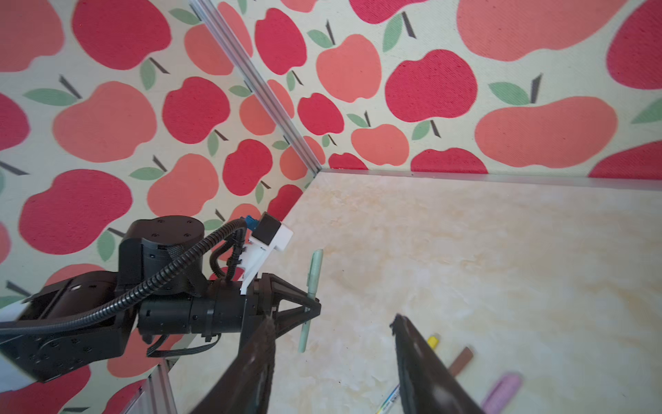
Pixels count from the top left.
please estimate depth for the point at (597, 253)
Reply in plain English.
About 0.322 metres.

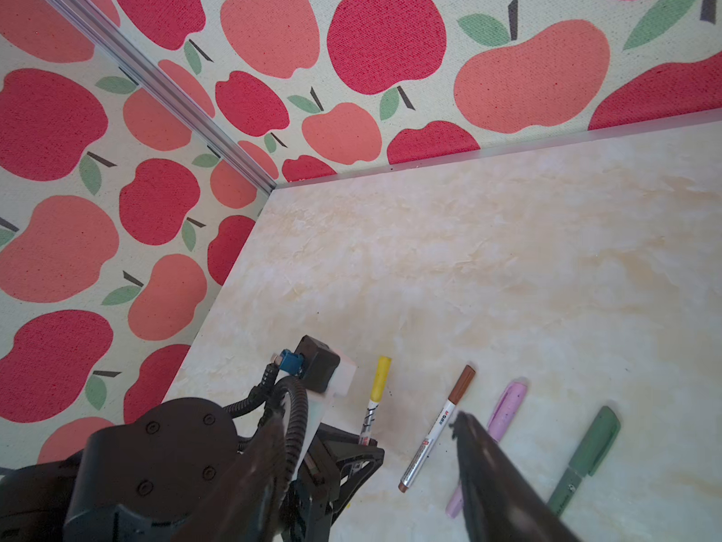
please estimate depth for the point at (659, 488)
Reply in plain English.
About 0.233 metres.

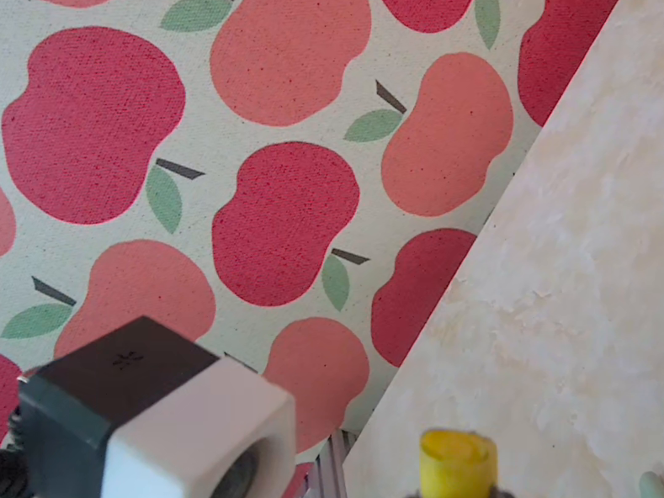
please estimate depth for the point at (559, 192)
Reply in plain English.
About 0.505 metres.

